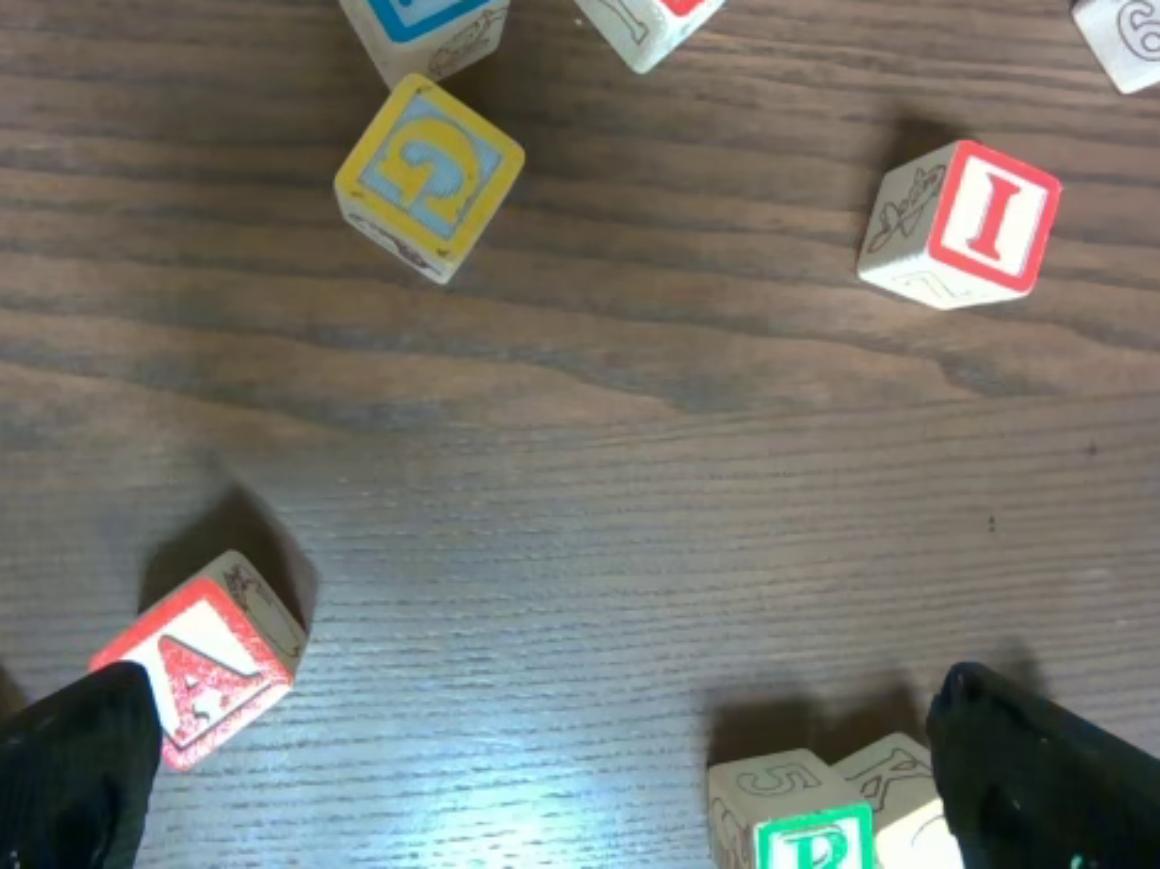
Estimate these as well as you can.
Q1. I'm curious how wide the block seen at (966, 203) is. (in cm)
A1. 4.2

